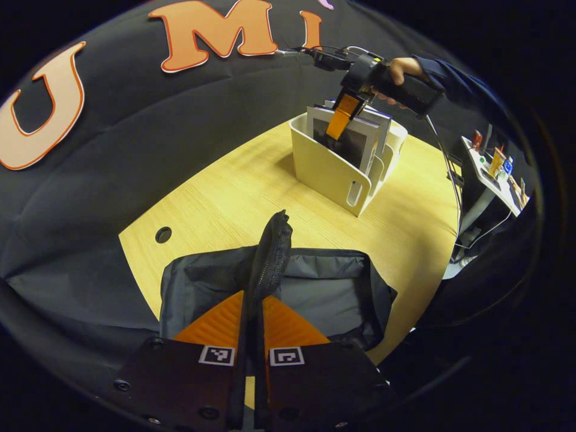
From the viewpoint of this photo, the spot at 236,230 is 46.4 cm away.
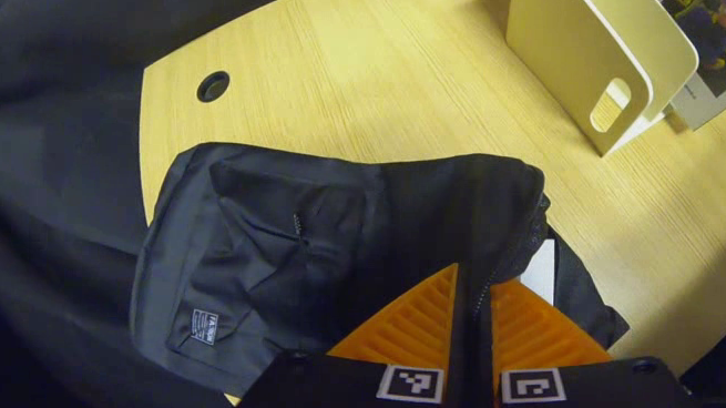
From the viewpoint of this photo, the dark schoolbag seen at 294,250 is 33.5 cm away.
